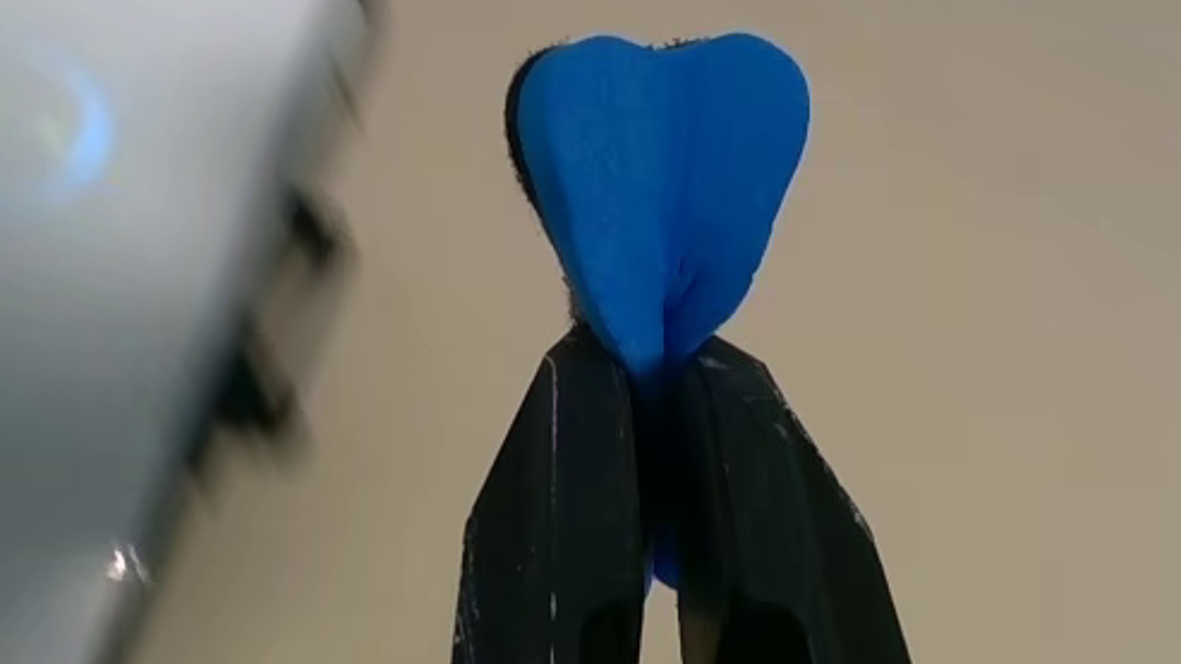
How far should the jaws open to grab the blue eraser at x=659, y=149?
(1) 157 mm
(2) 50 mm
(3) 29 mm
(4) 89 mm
(3)
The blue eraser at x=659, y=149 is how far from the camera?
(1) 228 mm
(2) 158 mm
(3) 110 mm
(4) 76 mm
(3)
